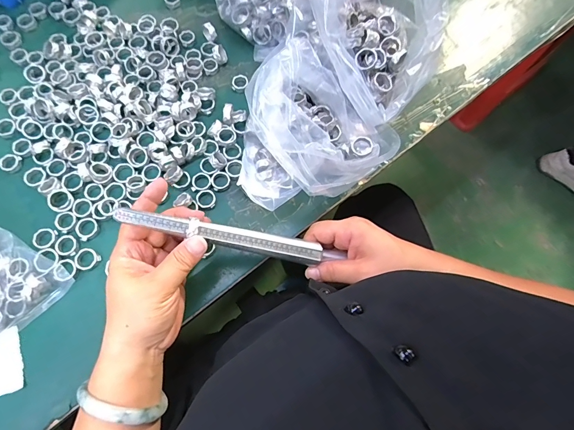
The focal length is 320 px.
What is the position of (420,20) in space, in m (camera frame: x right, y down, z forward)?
(0.129, -0.192, 0.335)

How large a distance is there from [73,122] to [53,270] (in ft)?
0.560

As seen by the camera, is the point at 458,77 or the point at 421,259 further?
the point at 458,77

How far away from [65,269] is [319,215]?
266 millimetres

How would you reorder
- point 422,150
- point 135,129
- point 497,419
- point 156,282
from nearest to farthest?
point 497,419, point 156,282, point 135,129, point 422,150

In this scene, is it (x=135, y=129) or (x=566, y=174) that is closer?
(x=135, y=129)

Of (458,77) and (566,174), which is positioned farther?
(566,174)

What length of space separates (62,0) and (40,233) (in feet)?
1.042

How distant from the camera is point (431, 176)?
1.200 m

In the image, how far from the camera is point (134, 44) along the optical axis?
0.395m

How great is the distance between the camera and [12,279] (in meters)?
0.284

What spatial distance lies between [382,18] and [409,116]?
114mm

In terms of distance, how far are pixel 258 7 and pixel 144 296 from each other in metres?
0.354

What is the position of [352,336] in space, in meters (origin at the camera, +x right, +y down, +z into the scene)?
(0.037, 0.070, 0.193)

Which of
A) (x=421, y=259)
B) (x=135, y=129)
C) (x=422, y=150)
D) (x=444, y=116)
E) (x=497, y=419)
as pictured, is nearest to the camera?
(x=497, y=419)

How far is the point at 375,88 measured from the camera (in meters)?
0.341

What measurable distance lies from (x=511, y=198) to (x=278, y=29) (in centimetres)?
119.1

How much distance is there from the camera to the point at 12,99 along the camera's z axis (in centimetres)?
35.1

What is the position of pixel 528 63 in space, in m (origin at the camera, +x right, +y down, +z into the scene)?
(0.683, -0.435, 1.006)

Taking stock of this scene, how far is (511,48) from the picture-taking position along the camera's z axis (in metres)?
0.445

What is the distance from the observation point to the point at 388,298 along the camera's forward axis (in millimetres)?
225

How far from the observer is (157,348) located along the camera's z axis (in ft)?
0.809

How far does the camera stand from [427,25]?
1.093 feet
